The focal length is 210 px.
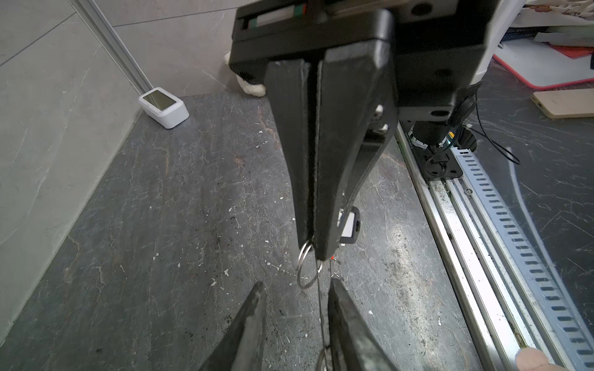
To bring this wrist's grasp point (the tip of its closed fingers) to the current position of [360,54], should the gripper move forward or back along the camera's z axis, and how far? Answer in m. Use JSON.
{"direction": "back", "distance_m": 0.028}

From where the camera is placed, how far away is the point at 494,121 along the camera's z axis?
0.466m

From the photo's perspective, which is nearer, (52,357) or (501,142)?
(52,357)

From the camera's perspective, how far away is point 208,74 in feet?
2.204

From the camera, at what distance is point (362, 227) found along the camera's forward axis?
0.369 m

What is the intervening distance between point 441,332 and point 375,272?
0.101 meters

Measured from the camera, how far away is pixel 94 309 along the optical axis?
342 mm

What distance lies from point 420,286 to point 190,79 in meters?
0.792

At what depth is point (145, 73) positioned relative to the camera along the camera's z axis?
26.05 inches

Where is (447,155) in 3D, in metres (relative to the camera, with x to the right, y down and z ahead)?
(0.308, -0.038, 0.423)

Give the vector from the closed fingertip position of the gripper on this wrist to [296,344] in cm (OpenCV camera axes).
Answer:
(0.1, 16.8, 19.5)

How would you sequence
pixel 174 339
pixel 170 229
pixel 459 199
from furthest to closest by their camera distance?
1. pixel 170 229
2. pixel 459 199
3. pixel 174 339

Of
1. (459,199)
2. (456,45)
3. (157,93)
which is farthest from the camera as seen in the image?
(157,93)

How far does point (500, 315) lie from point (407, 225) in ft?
0.493

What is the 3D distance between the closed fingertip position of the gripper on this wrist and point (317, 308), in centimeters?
25.5

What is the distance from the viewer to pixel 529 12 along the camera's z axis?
56.6 cm

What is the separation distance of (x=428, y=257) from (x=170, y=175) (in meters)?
0.543

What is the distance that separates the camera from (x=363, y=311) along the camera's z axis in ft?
0.987

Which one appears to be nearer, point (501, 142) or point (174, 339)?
point (174, 339)

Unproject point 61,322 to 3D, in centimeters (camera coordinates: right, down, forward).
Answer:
(-38.0, 22.2, 33.6)

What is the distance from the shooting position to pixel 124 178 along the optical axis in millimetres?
496

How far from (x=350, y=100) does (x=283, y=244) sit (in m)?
0.330

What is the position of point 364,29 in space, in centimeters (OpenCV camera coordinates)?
(2.2, -4.3, 6.6)

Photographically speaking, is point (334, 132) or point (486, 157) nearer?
point (334, 132)

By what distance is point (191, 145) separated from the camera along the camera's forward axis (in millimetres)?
534

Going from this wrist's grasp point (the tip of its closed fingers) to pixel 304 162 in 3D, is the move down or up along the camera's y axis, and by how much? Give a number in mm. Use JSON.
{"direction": "up", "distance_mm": 56}
